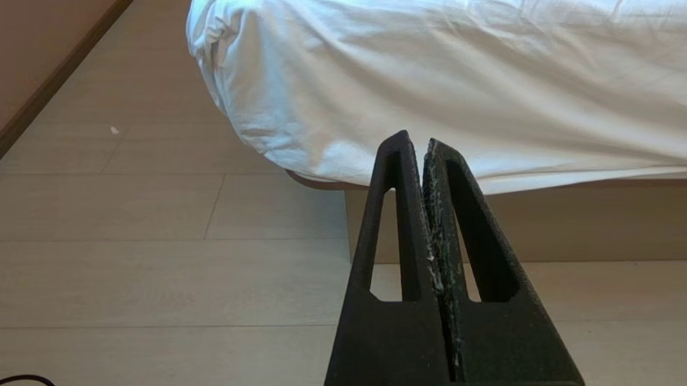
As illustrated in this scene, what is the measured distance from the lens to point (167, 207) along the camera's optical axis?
1.094 m

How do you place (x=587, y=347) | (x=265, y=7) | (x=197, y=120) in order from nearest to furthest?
(x=265, y=7), (x=587, y=347), (x=197, y=120)

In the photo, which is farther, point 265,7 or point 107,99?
point 107,99

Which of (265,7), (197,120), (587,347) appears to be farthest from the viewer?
(197,120)

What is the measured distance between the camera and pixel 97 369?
0.848 meters

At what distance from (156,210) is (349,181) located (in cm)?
59.5

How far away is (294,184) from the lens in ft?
3.668

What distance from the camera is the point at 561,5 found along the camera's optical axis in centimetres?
52.7

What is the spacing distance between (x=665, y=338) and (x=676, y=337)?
0.022m

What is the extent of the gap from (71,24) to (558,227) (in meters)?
1.481

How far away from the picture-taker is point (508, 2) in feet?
1.758

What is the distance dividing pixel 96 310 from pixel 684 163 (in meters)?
1.003

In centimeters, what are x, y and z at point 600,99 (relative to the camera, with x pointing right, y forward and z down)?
(32.7, 58.3, -11.9)

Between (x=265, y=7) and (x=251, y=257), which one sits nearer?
(x=265, y=7)

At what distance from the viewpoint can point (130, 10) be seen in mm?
1774

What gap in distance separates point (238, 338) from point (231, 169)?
0.437 m

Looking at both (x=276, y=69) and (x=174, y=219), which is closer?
(x=276, y=69)

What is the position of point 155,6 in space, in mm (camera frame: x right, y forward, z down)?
(-679, 1790, -680)

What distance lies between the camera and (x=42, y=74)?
138.3 centimetres

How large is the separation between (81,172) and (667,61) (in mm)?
1195

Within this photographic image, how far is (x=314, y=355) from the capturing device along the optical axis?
0.830 metres

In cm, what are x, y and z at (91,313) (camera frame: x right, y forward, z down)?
(-45.5, 92.4, 21.7)

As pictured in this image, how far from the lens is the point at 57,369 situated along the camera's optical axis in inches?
33.68
